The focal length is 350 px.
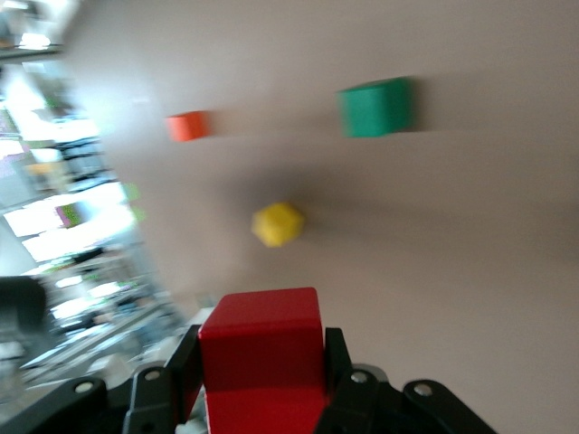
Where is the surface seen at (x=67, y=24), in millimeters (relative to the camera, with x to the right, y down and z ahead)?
(-729, -630, 1127)

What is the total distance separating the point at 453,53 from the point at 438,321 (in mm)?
321

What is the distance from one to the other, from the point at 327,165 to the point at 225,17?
0.277 meters

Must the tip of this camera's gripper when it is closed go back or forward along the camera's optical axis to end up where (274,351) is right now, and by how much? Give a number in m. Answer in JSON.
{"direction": "back", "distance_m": 0.023}

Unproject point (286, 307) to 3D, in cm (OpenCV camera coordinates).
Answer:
(-0.2, 4.0, 15.6)

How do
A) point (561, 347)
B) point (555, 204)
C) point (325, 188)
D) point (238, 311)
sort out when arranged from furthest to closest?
point (325, 188), point (561, 347), point (555, 204), point (238, 311)

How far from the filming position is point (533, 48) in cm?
26.9

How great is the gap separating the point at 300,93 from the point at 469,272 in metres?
0.309

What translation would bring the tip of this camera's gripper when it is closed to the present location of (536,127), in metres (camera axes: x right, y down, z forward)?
(0.215, -0.135, 0.125)

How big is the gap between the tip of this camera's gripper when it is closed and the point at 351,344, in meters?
0.520

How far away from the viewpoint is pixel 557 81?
0.874ft

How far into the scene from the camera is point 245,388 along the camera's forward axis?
0.144 meters

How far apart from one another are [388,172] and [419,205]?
0.053 meters

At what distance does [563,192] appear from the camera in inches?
11.54

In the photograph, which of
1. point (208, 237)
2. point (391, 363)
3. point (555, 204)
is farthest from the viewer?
point (208, 237)

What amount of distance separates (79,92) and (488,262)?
156.0 cm

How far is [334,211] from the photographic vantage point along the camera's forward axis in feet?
1.713

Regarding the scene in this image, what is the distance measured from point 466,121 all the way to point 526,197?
88mm

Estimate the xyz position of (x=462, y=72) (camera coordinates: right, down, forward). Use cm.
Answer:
(15.4, -13.2, 31.3)

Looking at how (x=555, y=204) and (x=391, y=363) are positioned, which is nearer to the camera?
(x=555, y=204)

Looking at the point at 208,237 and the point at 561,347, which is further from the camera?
the point at 208,237

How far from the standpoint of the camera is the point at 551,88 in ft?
0.888

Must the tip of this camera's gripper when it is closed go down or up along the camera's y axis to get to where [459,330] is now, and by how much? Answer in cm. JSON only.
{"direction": "down", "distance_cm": 8.1}

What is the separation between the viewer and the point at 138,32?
761 mm

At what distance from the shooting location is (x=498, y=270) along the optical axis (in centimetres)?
36.5

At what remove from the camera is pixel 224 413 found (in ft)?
0.477

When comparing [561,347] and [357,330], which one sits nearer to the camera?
[561,347]
